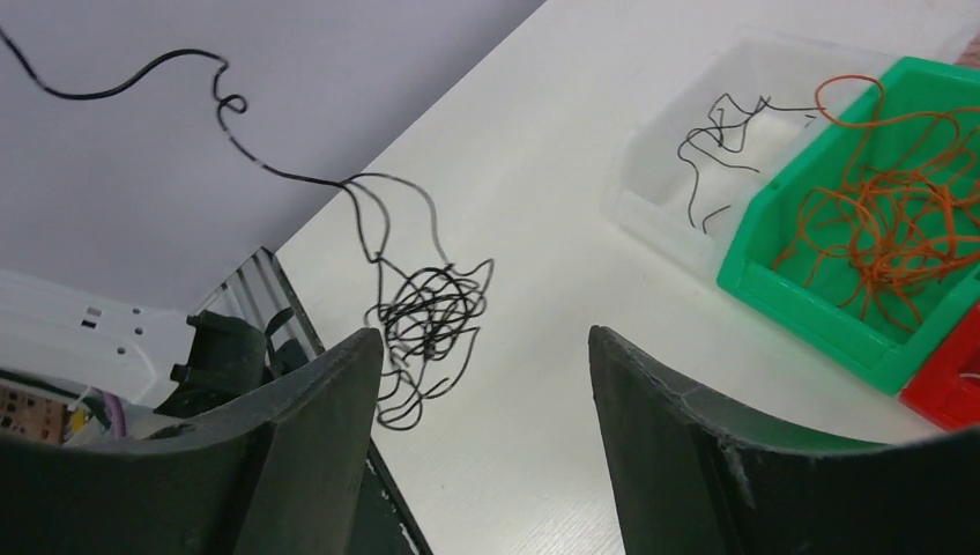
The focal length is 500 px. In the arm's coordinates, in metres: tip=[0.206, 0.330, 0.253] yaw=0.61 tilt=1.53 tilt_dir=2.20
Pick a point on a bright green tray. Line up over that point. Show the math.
Bright green tray: pixel (883, 353)
Spot straight below the gripper: (650, 504)
Gap right in the picture ≈ 0.147 m
Gap up in the picture ≈ 0.056 m
Picture right, in the arm's axes = (cos(yaw), sin(yaw)) = (cos(0.61), sin(0.61)) = (0.820, 0.573)
Picture up, in the arm's axes = (-sin(yaw), cos(yaw)) = (-0.573, 0.820)
Move = gap right × picture right + gap up × picture up = 0.147 × (0.820, 0.573) + 0.056 × (-0.573, 0.820) = (0.088, 0.130) m
Goal = tip + move = (0.206, 0.330) + (0.088, 0.130) = (0.294, 0.460) m
Distance to move = √(0.088² + 0.130²) = 0.157 m
Already lined up (within 0.02 m)? 0.157 ≥ 0.02, so no
